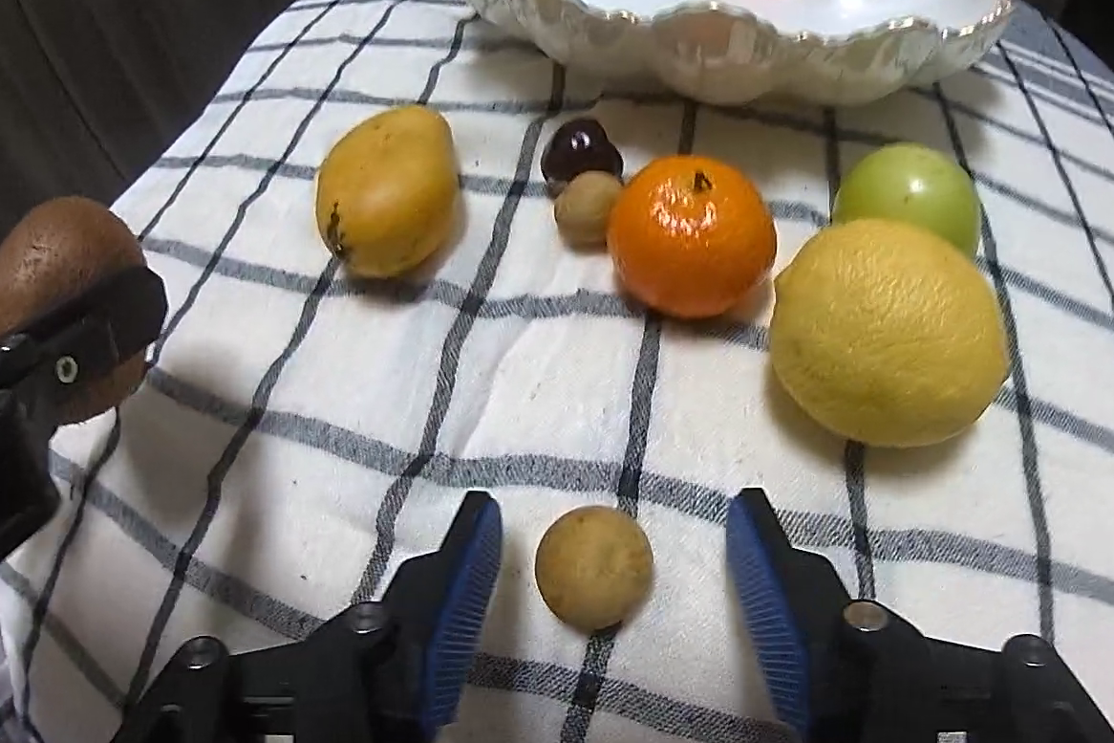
### Give your best guess for how wide the small tan longan is.
1.0 inches

### Could you estimate how far the white checked cloth is from the camera?
6.2 inches

### What is the distance between the camera and the mango?
6.3 inches

### Which sits in front relative to the camera, the white scalloped bowl or the small tan longan?
the small tan longan

### Can you tell me which is farther away, the lemon or the green fruit?
the green fruit

